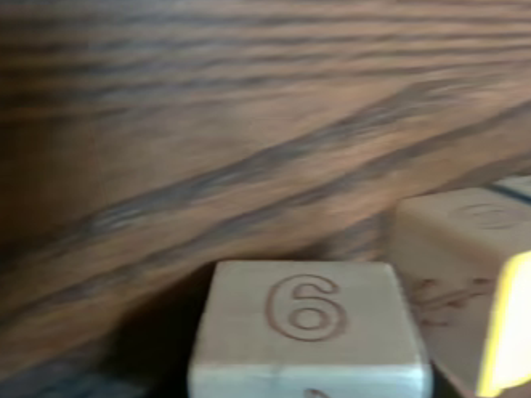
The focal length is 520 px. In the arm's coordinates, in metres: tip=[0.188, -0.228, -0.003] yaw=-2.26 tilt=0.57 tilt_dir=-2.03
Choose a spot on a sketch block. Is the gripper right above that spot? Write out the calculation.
Sketch block: pixel (310, 376)
Where the gripper would land: (290, 376)
Gap right in the picture ≈ -0.009 m, ignoring height (the point only appears right of the landing spot because of the viewpoint)
Gap up in the picture ≈ 0.017 m
Picture right, in the arm's axes = (cos(yaw), sin(yaw)) = (cos(-2.26), sin(-2.26)) = (-0.636, -0.772)
Picture up, in the arm's axes = (-sin(yaw), cos(yaw)) = (0.772, -0.636)
Move = gap right × picture right + gap up × picture up = -0.009 × (-0.636, -0.772) + 0.017 × (0.772, -0.636) = (0.019, -0.004) m
Goal = tip + move = (0.188, -0.228) + (0.019, -0.004) = (0.207, -0.232) m
Distance to move = √(0.019² + (-0.004)²) = 0.019 m
Lined up (within 0.02 m)? 0.019 < 0.02, so yes
